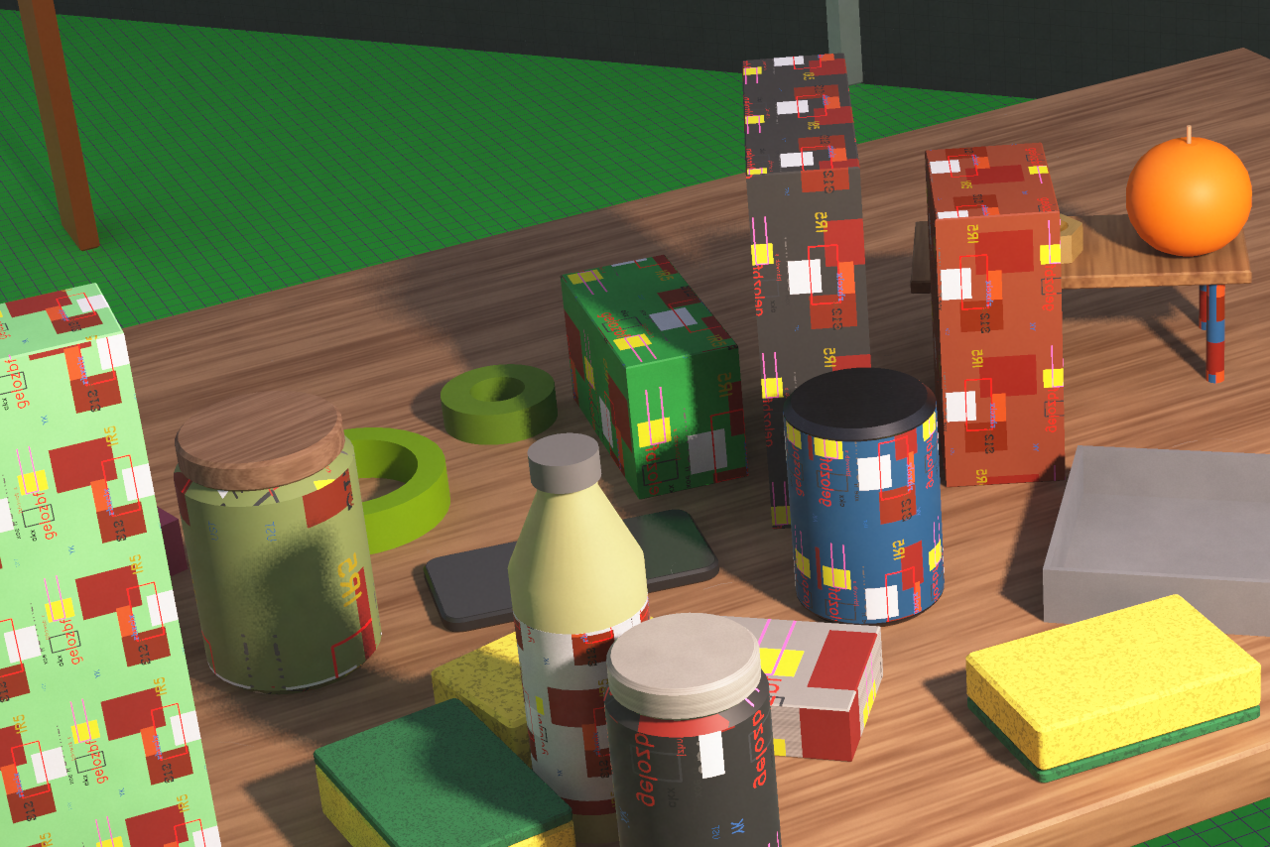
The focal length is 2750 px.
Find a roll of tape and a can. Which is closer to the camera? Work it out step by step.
Roll of tape: pixel (499, 404), depth: about 156.4 cm
Can: pixel (864, 496), depth: about 131.0 cm
Depths: 131.0 < 156.4
Closer to the camera: can
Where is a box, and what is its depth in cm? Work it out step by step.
Pixel: (996, 313)
Opposite edges: (990, 145), (1005, 483)
Apparent size = sqrt((1005 - 990)^2 + (483 - 145)^2) = 338 px
Actual size: about 18.1 cm
Distance = focal length * actual size / apparent size = 2750 * 18.1 / 338 = 147.3 cm
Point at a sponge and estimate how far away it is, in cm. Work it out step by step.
Pixel: (1112, 687)
Opposite edges: (984, 724), (1243, 649)
Apparent size = sqrt((1243 - 984)^2 + (724 - 649)^2) = 270 px
Actual size: about 12.2 cm
Distance = focal length * actual size / apparent size = 2750 * 12.2 / 270 = 124.3 cm
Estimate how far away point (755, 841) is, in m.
1.133
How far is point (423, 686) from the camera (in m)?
1.335
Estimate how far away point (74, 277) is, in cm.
401.4
